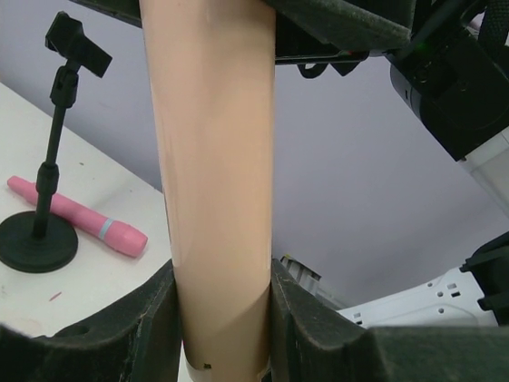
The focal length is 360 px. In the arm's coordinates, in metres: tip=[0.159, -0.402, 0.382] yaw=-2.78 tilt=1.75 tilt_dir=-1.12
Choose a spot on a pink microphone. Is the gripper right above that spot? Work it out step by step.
Pink microphone: pixel (126, 239)
Where the gripper would land: (227, 266)
Offset right in the picture ~ -0.042 m
Offset up in the picture ~ 0.315 m
Picture right, in the arm's axes = (cos(yaw), sin(yaw)) = (cos(-2.78), sin(-2.78)) = (-0.935, -0.354)
Picture up, in the arm's axes = (-sin(yaw), cos(yaw)) = (0.354, -0.935)
Move = offset right * picture right + offset up * picture up = -0.042 * (-0.935, -0.354) + 0.315 * (0.354, -0.935) = (0.151, -0.280) m
New position = tip + move = (0.159, -0.402) + (0.151, -0.280) = (0.310, -0.682) m
Distance to move = sqrt(0.151**2 + (-0.280)**2) = 0.318 m
Lined up (within 0.02 m)? 0.318 >= 0.02, so no
